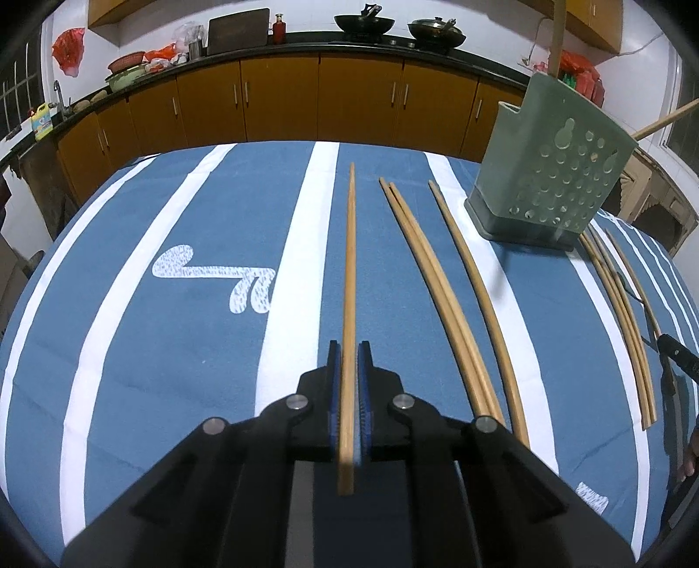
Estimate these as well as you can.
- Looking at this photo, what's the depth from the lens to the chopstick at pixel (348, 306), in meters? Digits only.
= 0.149
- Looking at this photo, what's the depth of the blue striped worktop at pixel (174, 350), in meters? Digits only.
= 0.123
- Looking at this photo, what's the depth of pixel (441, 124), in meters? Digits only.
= 1.130
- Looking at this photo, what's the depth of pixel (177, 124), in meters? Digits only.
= 1.068
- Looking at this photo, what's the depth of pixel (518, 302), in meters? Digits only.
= 0.161
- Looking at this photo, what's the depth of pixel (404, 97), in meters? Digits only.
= 1.033
